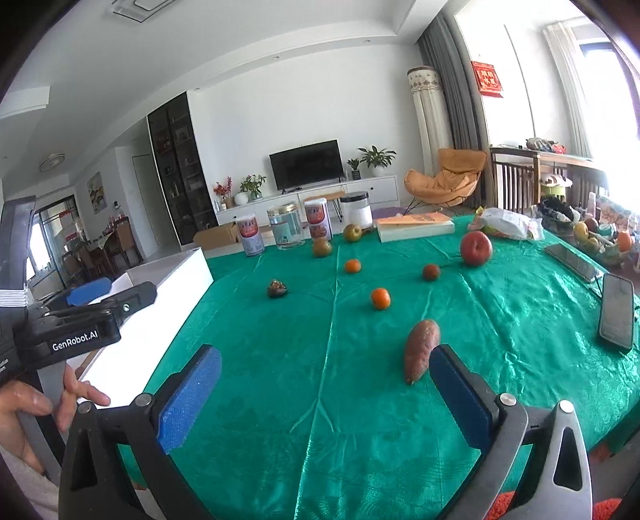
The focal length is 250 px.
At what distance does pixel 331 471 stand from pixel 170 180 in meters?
3.89

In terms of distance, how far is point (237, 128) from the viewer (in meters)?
2.69

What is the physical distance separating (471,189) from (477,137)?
2.687ft

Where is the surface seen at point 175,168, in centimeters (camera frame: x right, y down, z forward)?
(-213.3, -153.4, 282.4)

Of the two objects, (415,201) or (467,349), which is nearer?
(467,349)

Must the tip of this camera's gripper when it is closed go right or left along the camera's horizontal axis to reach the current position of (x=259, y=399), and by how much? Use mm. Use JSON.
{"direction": "left", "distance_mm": 78}

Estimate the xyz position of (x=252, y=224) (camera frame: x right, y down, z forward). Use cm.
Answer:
(-21.1, -14.8, 69.4)

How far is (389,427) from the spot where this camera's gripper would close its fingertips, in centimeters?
14.6

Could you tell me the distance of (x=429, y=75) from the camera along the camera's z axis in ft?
6.26

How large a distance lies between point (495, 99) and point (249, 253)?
9.177 ft

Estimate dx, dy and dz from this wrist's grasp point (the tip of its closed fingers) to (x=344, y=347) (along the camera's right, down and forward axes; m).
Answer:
(0.026, 0.060, 0.189)

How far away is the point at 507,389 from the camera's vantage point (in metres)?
0.19

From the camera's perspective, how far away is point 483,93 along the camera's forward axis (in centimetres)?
153.2

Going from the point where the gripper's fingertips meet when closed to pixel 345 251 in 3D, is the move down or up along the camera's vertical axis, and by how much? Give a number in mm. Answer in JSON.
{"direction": "up", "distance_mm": 94}

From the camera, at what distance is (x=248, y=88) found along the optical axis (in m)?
2.46

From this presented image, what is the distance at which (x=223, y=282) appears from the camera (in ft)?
1.96

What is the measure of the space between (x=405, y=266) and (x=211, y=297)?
436mm

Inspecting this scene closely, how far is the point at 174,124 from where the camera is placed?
8.250 ft

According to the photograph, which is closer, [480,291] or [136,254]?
[480,291]

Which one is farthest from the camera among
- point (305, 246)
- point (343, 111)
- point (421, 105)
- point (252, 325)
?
point (343, 111)

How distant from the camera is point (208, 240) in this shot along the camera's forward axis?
9.426 ft

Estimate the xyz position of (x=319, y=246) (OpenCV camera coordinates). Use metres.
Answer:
(-0.011, -0.070, 0.596)

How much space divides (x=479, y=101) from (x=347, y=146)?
1.70m

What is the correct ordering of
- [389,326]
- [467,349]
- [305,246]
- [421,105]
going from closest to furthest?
[467,349], [389,326], [305,246], [421,105]

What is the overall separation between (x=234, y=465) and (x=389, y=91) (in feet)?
11.26

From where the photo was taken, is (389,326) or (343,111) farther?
(343,111)

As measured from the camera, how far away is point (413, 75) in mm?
2022
